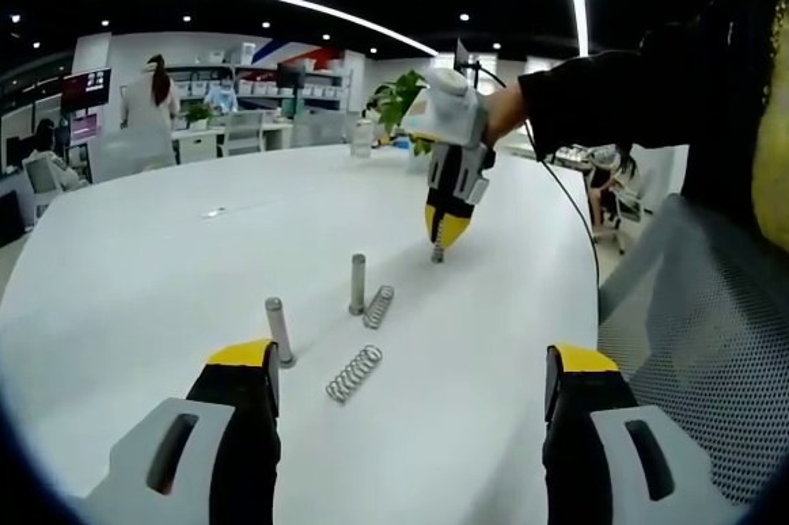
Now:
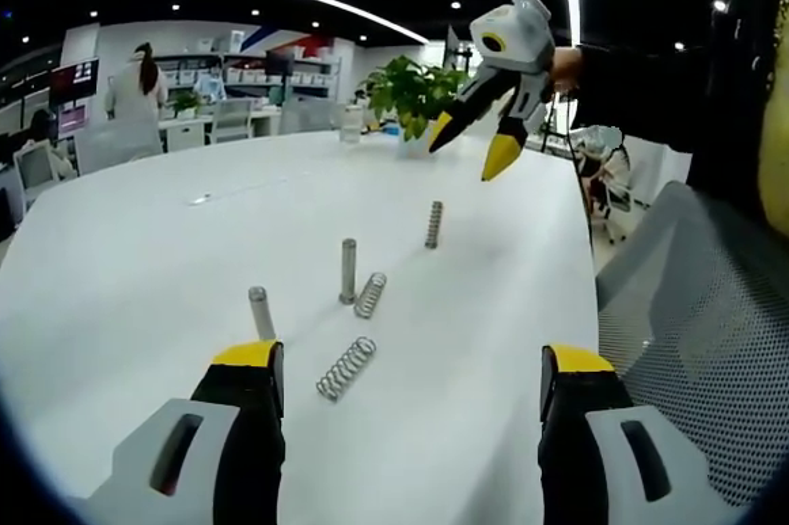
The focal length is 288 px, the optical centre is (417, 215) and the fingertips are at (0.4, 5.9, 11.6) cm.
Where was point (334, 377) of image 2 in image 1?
[343, 382]
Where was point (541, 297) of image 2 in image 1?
[543, 310]
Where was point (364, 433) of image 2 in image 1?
[369, 434]
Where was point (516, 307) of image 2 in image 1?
[519, 319]
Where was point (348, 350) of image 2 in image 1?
[356, 357]
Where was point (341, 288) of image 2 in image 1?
[351, 300]
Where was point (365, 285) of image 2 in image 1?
[374, 297]
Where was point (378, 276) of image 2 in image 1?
[386, 288]
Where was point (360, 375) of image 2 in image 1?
[367, 380]
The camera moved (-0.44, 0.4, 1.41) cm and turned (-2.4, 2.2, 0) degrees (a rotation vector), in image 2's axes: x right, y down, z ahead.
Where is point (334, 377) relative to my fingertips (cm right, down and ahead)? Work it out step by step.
Match in image 1: (343, 382)
Lens distortion: too large to triangulate
Estimated depth ≈ 15.8 cm
Right of the camera ≈ -5.3 cm
Down from the camera ≈ 10.4 cm
Offset = (right, down, depth) − fingertips = (-5.3, 10.4, 15.8) − (0.4, 5.9, 11.6) = (-5.7, 4.5, 4.2) cm
Is that point where the fingertips would close? no
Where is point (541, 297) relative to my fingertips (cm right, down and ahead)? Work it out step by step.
Match in image 1: (543, 310)
Lens distortion: too large to triangulate
Estimated depth ≈ 27.6 cm
Right of the camera ≈ 13.2 cm
Down from the camera ≈ 8.7 cm
Offset = (right, down, depth) − fingertips = (13.2, 8.7, 27.6) − (0.4, 5.9, 11.6) = (12.8, 2.8, 16.0) cm
Is that point where the fingertips would close? no
